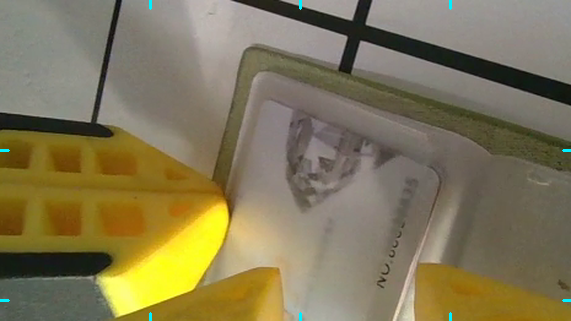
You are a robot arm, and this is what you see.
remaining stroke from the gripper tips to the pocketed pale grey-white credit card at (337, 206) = 1.0 in
